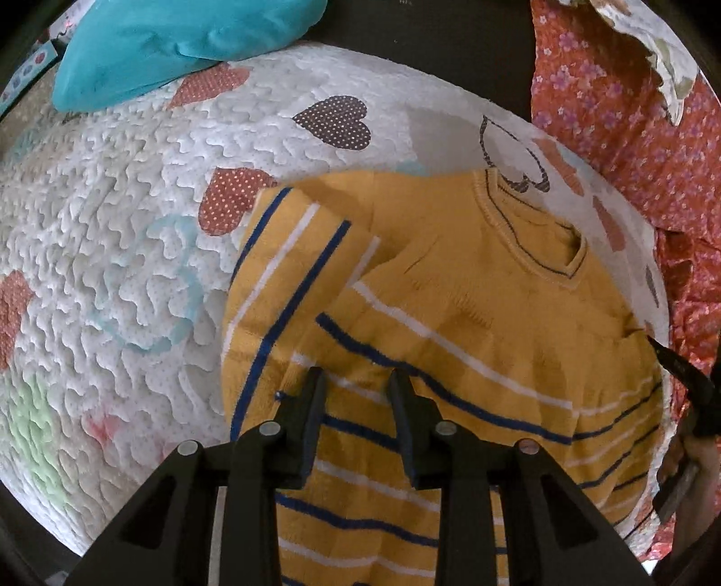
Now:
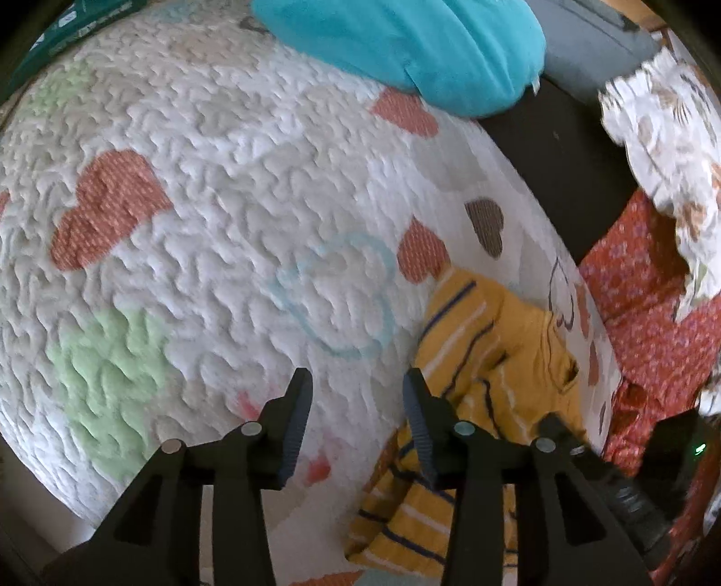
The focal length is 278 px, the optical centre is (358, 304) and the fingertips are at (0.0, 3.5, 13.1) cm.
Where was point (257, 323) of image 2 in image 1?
[86, 351]
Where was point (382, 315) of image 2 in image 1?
[186, 288]
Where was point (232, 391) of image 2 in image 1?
[82, 415]
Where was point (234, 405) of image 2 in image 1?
[86, 427]
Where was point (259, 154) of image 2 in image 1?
[75, 215]
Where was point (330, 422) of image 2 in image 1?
[158, 427]
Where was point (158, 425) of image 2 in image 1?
[60, 457]
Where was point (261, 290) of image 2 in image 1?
[85, 322]
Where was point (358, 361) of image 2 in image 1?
[170, 350]
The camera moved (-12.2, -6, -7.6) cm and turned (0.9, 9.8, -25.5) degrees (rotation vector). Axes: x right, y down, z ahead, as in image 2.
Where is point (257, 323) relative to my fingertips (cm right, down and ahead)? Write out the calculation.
Same point in image 1: (86, 351)
Lens distortion: too large to triangulate
Depth ≈ 15.4 cm
Right of the camera ≈ -5.9 cm
Down from the camera ≈ 1.1 cm
Offset = (right, down, depth) − fingertips = (-5.9, 1.1, 15.4) − (0.0, 3.5, 13.1) = (-5.9, -2.4, 2.3) cm
Between the fingers? no
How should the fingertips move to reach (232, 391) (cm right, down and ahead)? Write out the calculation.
Same point in image 1: (82, 415)
Lens distortion: too large to triangulate
Depth ≈ 13.8 cm
Right of the camera ≈ -7.0 cm
Down from the camera ≈ 4.8 cm
Offset = (right, down, depth) − fingertips = (-7.0, 4.8, 13.8) − (0.0, 3.5, 13.1) = (-7.0, 1.3, 0.7) cm
Between the fingers? no
